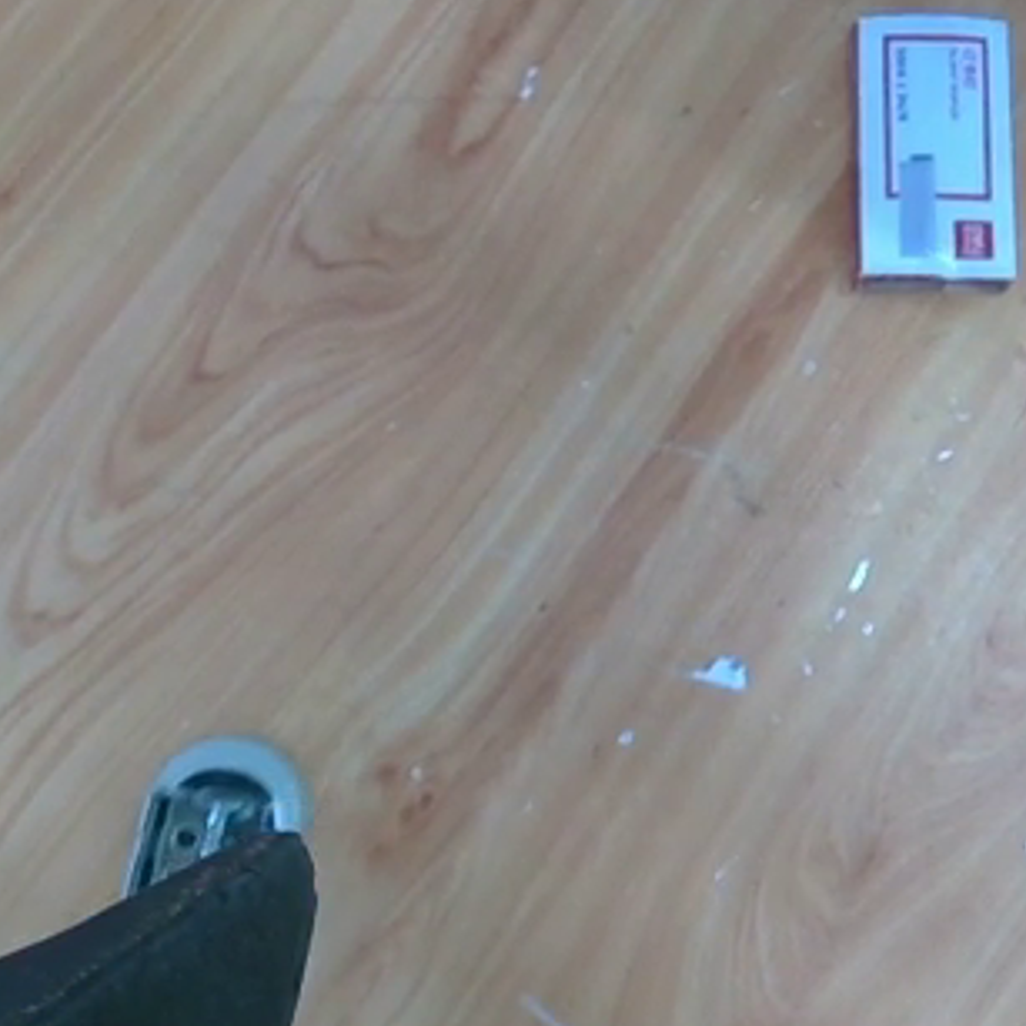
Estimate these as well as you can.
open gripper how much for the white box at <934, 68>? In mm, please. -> ~39 mm
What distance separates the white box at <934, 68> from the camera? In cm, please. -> ~32.4 cm
